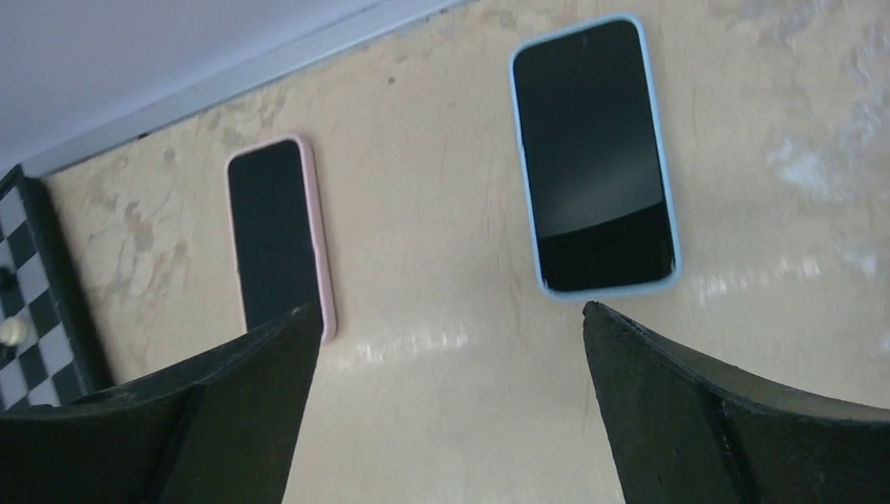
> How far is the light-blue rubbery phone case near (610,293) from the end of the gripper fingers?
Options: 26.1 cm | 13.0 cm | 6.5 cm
13.0 cm
